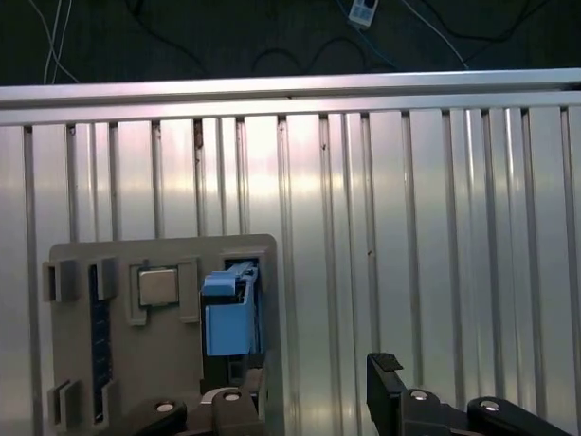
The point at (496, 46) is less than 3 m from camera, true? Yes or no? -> yes
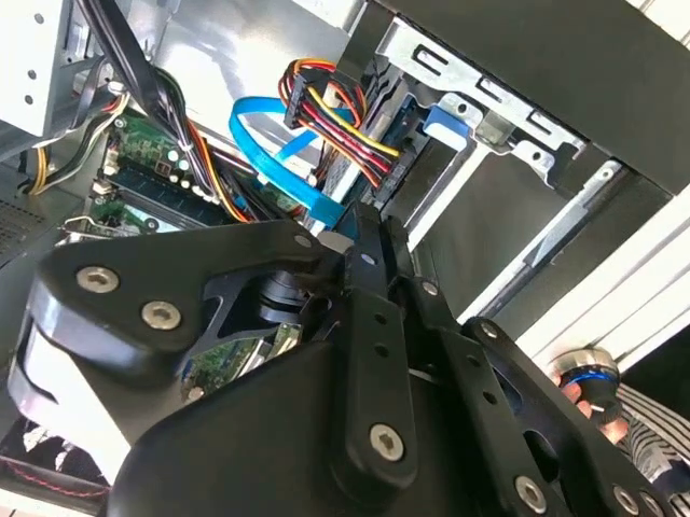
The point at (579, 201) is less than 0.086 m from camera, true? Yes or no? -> no
